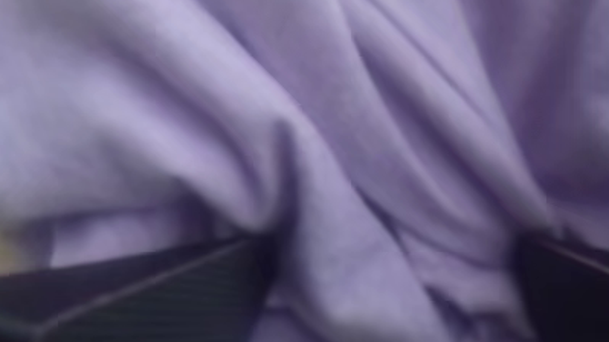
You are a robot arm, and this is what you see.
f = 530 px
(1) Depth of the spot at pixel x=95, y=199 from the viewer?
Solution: About 100 mm
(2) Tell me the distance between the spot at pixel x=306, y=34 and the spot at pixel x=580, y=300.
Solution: About 64 mm
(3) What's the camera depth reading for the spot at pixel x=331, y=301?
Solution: About 92 mm
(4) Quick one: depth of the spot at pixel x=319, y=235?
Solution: About 91 mm
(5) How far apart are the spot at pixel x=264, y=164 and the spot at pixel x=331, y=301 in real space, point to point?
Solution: About 27 mm
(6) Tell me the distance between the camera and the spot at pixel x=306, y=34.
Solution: About 91 mm
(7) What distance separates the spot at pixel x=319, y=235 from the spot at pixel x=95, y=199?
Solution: About 46 mm
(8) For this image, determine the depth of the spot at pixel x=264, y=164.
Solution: About 91 mm
